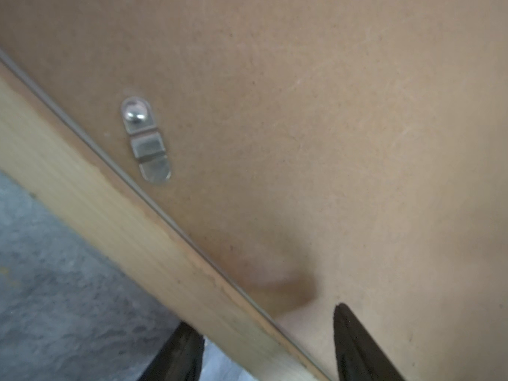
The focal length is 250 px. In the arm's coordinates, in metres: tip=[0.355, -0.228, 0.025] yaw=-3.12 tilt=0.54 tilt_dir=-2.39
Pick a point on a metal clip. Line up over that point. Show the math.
Metal clip: at (137, 116)
Where the gripper would land: (266, 321)
Offset right in the picture: about -0.040 m
Offset up in the picture: about 0.070 m
Picture right, in the arm's axes = (cos(yaw), sin(yaw)) = (cos(-3.12), sin(-3.12)) = (-1.000, -0.022)
Picture up, in the arm's axes = (-sin(yaw), cos(yaw)) = (0.022, -1.000)
Move = offset right * picture right + offset up * picture up = -0.040 * (-1.000, -0.022) + 0.070 * (0.022, -1.000) = (0.042, -0.069) m
Goal = tip + move = (0.355, -0.228) + (0.042, -0.069) = (0.397, -0.297) m
Length of the move = sqrt(0.042^2 + (-0.069)^2) = 0.081 m
Already lined up (within 0.02 m)? 0.081 >= 0.02, so no
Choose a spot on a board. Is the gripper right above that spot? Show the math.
Board: at (381, 94)
Where the gripper would land: (266, 321)
Offset right in the picture: about 0.050 m
Offset up in the picture: about 0.081 m
Picture right, in the arm's axes = (cos(yaw), sin(yaw)) = (cos(-3.12), sin(-3.12)) = (-1.000, -0.022)
Picture up, in the arm's axes = (-sin(yaw), cos(yaw)) = (0.022, -1.000)
Move = offset right * picture right + offset up * picture up = 0.050 * (-1.000, -0.022) + 0.081 * (0.022, -1.000) = (-0.048, -0.082) m
Goal = tip + move = (0.355, -0.228) + (-0.048, -0.082) = (0.307, -0.310) m
Length of the move = sqrt((-0.048)^2 + (-0.082)^2) = 0.095 m
Lined up (within 0.02 m)? 0.095 >= 0.02, so no
